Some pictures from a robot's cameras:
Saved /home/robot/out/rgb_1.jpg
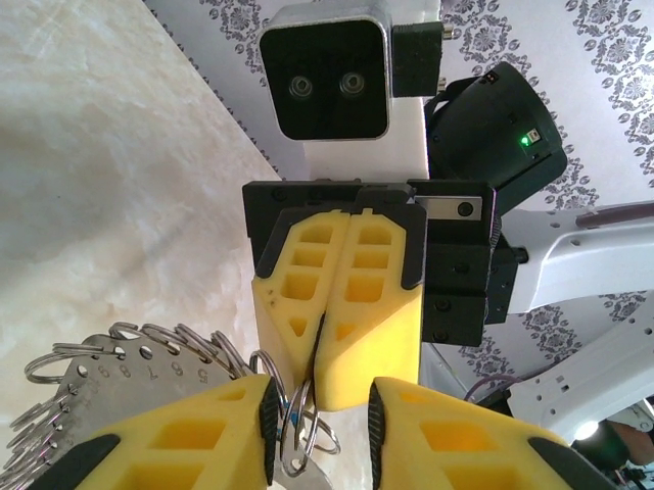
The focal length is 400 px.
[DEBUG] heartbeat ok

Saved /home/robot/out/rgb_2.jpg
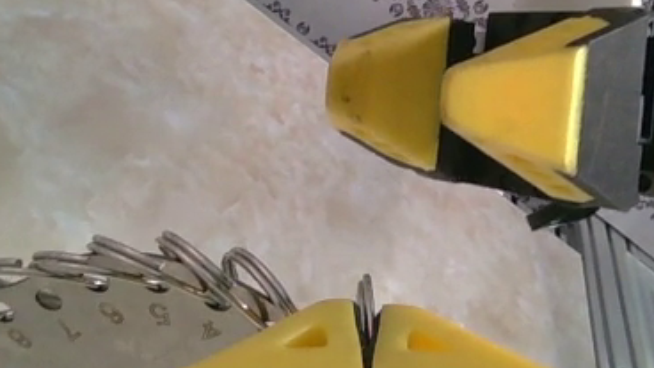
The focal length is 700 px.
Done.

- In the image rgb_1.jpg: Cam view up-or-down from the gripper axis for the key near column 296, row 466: down
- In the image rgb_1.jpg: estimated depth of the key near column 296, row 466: 10.2 cm
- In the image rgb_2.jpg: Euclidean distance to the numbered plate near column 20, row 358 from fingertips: 5.7 cm
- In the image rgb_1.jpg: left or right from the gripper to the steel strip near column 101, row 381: left
